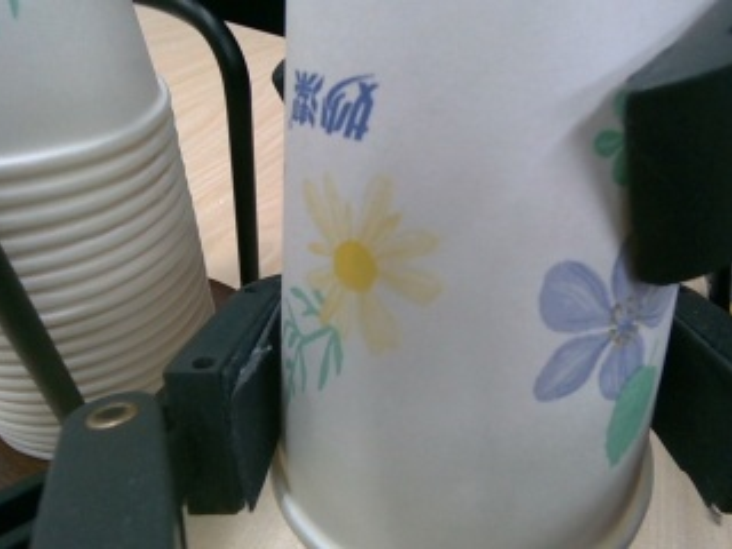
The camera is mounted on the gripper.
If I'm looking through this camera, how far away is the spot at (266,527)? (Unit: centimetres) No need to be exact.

approx. 16 centimetres

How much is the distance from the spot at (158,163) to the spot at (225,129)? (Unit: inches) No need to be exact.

approx. 10 inches

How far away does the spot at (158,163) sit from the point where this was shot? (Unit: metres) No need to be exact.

approx. 0.12 metres

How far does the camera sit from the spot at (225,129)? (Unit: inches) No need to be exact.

approx. 14 inches

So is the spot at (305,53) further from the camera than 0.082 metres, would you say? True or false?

false

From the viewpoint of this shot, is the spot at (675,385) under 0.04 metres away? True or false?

false

